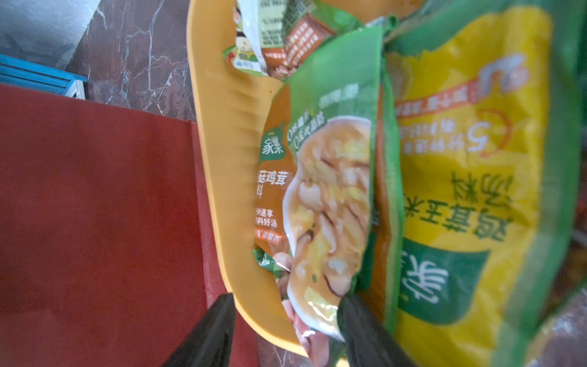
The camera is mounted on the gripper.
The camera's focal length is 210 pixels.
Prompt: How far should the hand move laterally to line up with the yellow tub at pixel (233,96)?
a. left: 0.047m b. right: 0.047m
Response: a

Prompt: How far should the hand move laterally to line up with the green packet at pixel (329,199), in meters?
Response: Right: 0.020m.

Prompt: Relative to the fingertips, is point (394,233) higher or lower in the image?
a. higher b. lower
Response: a

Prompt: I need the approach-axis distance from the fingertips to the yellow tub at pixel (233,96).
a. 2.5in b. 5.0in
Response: b

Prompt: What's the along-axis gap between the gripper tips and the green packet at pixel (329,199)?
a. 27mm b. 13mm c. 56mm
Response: a

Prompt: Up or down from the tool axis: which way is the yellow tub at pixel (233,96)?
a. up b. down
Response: a

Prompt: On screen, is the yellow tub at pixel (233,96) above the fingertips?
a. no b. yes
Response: b

